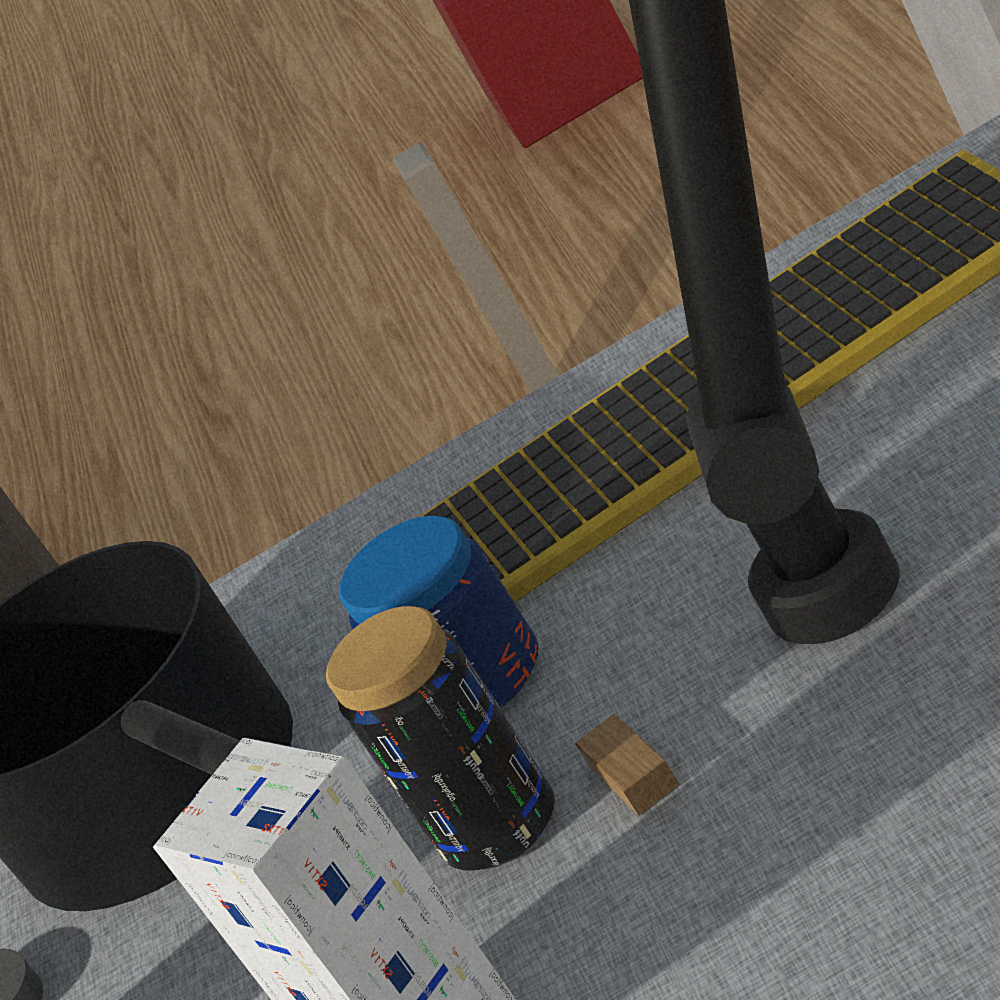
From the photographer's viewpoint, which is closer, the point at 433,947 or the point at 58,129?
the point at 433,947

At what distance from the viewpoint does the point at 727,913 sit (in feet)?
4.43

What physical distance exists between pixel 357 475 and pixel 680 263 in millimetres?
1932

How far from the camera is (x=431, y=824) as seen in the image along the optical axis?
144.7 centimetres

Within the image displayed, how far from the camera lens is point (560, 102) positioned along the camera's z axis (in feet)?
12.24

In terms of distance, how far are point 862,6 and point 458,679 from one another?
2.36 m

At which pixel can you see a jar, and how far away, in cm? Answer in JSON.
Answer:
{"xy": [440, 738], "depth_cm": 140.9}

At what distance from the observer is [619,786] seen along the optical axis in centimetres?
143.4

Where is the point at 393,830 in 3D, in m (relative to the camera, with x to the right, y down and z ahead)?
(-0.050, 0.156, 1.293)

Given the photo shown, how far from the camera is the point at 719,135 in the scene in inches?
52.17

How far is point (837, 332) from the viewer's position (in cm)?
167.5

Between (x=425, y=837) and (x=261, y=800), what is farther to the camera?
(x=425, y=837)

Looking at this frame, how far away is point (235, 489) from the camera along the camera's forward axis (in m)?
3.40

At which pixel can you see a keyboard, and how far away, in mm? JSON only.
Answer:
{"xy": [819, 349], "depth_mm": 1670}

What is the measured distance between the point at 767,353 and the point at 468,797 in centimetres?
27.8

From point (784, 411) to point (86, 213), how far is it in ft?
9.96

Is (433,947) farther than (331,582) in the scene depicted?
No

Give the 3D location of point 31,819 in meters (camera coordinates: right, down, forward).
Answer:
(-0.267, 0.182, 1.564)

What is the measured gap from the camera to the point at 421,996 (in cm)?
131.2
